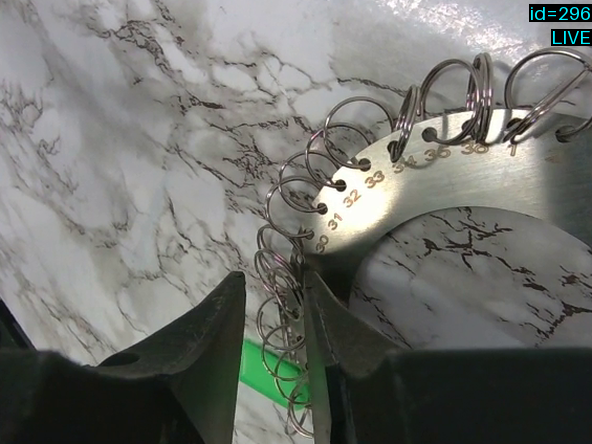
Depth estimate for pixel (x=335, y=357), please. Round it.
Around 3 inches
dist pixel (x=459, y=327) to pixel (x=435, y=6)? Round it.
Around 4 inches
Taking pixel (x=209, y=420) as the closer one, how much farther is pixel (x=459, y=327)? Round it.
Around 2 inches
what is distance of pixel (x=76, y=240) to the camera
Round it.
Around 11 inches
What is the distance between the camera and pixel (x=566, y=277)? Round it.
Around 4 inches
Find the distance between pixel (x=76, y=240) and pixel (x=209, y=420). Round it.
Around 9 inches
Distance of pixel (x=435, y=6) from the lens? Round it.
Around 5 inches
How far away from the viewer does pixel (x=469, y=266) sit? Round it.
Around 5 inches
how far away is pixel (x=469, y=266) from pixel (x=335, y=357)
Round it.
Around 3 inches
